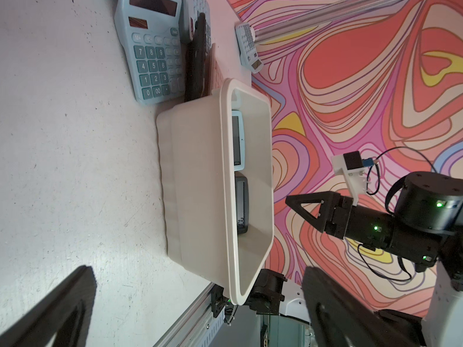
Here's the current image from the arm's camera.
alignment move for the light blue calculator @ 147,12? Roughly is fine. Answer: Pointing the fingers straight at the light blue calculator @ 147,12 calls for a shift of 3 in left and 6 in up.
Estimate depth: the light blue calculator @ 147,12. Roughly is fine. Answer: The camera's distance to the light blue calculator @ 147,12 comes out to 11 in.
